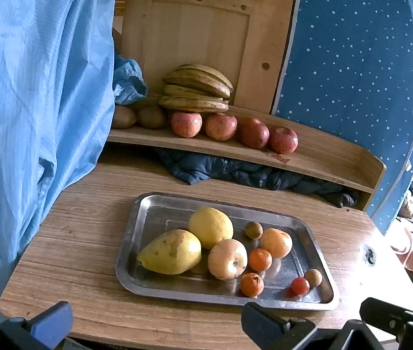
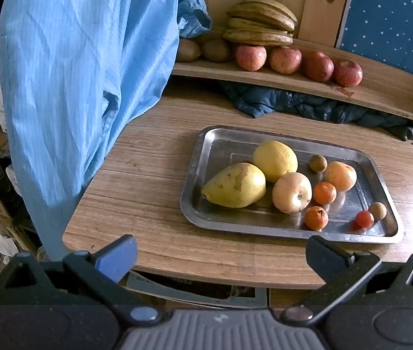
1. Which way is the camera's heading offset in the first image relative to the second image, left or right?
right
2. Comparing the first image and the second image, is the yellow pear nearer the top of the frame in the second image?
yes
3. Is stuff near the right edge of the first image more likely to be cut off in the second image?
yes
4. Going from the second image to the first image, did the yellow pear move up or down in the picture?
down
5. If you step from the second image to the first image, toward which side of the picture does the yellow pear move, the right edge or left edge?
left edge
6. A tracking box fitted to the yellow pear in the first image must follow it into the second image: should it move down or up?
up
